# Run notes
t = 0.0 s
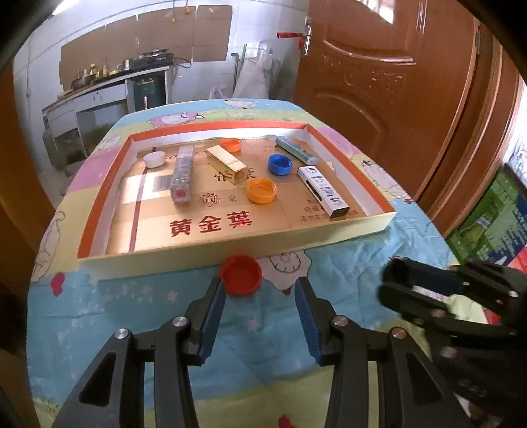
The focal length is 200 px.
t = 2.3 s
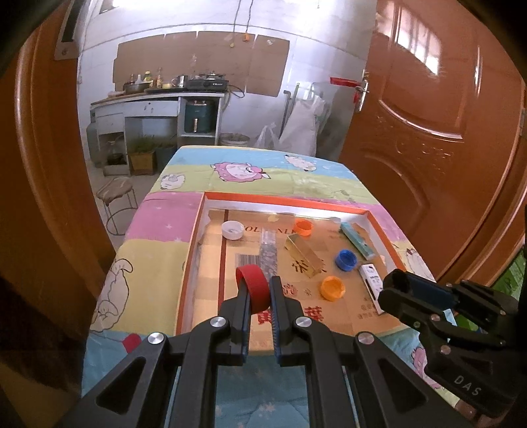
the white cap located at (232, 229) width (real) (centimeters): 3.1
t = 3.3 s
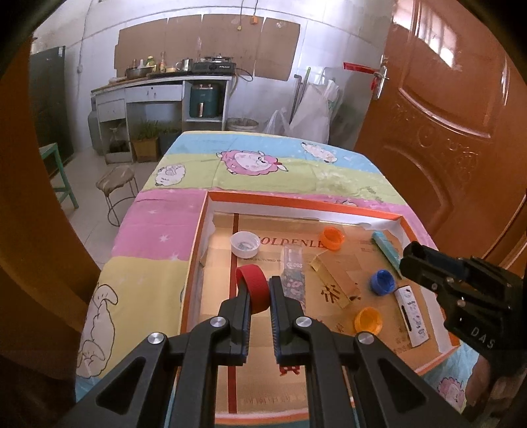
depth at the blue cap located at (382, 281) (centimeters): 19.9
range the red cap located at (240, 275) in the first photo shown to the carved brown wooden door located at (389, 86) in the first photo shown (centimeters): 69.8
